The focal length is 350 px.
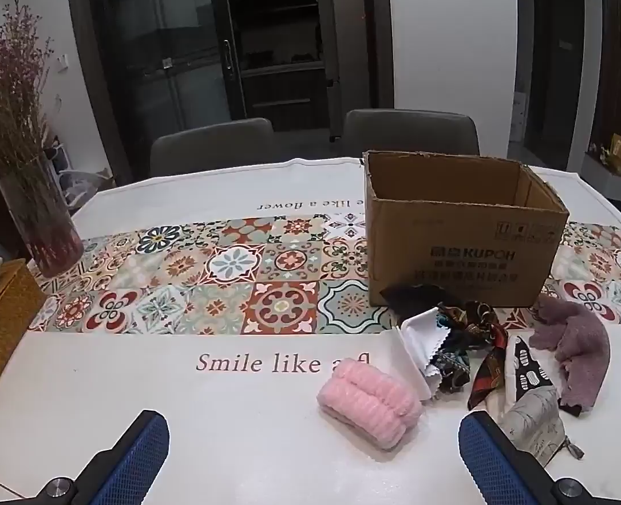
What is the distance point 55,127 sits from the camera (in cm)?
166.2

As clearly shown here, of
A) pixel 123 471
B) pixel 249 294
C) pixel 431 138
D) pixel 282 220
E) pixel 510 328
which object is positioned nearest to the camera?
pixel 123 471

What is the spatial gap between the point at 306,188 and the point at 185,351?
1.513 feet

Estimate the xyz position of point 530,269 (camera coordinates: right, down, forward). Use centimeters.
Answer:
(26.9, 1.0, 37.3)

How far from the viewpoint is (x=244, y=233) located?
24.75 inches

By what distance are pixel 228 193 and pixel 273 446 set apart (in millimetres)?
604

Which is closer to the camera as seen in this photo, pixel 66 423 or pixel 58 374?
pixel 66 423

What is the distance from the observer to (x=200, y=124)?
181.8 centimetres

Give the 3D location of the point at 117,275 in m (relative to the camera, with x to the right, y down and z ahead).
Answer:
(-0.351, 0.029, 0.575)

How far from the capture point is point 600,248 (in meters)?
0.52

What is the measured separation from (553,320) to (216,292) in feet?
1.54

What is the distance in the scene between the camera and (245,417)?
0.33 meters

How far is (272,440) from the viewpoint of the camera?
305 millimetres

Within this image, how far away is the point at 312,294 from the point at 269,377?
0.465ft

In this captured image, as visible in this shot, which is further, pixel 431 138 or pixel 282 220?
pixel 431 138

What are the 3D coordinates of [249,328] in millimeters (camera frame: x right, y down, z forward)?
(-78, 95, 434)

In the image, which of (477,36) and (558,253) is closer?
(558,253)

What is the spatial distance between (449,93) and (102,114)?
1.83 m

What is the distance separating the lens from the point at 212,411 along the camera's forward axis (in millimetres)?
337

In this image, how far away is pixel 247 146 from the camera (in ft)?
3.07

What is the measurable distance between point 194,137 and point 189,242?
0.45 meters

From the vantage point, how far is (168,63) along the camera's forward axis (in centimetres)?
158.5

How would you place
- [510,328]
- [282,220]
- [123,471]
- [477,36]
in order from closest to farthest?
1. [123,471]
2. [510,328]
3. [282,220]
4. [477,36]
